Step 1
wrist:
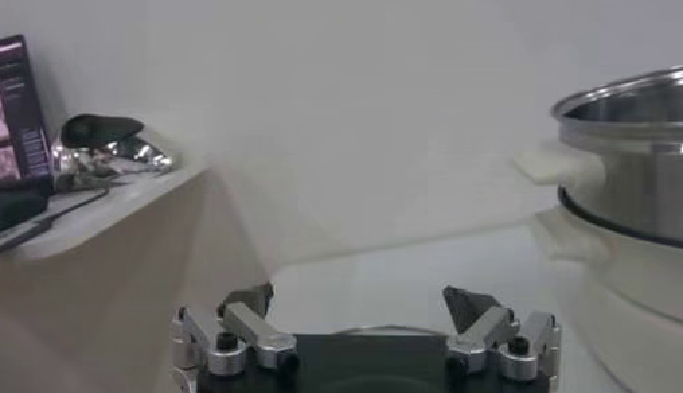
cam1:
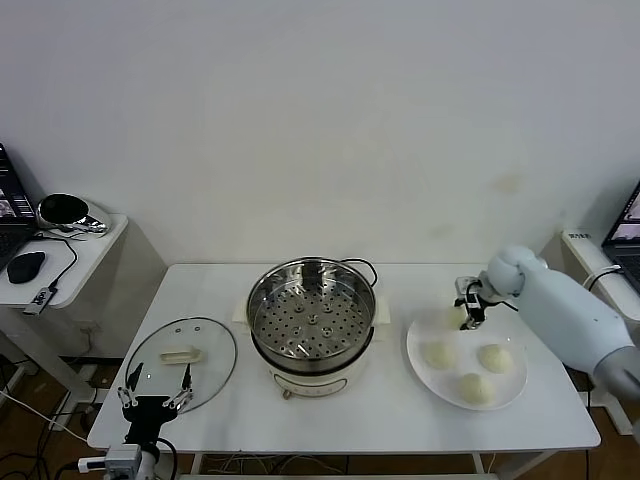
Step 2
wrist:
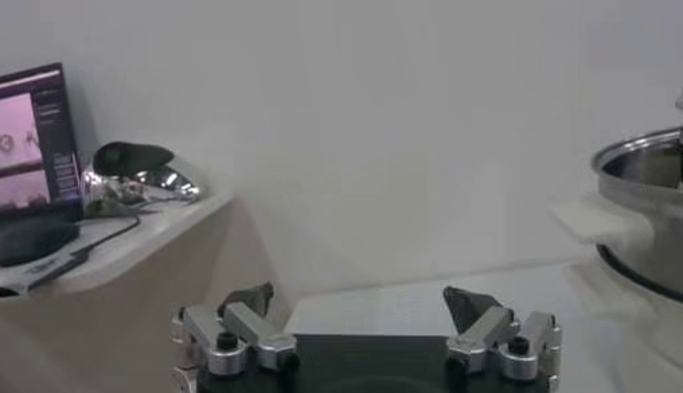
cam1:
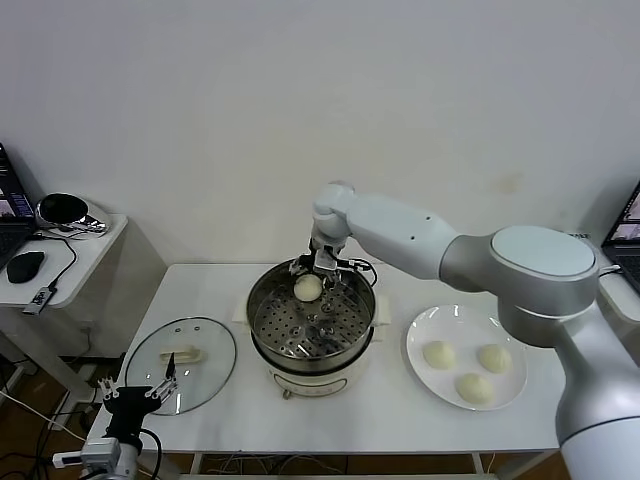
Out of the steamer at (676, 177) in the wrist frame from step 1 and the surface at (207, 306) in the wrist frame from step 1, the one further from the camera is the surface at (207, 306) in the wrist frame from step 1.
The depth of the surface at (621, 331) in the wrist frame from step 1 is 329 mm.
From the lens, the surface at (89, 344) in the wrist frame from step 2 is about 864 mm away.
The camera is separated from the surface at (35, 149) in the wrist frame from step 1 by 725 mm.
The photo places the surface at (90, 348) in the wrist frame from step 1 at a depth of 873 mm.
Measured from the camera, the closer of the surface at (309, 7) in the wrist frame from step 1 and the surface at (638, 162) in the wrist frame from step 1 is the surface at (638, 162) in the wrist frame from step 1.
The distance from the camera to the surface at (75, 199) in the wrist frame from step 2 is 743 mm.
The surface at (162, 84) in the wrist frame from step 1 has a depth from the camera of 715 mm.
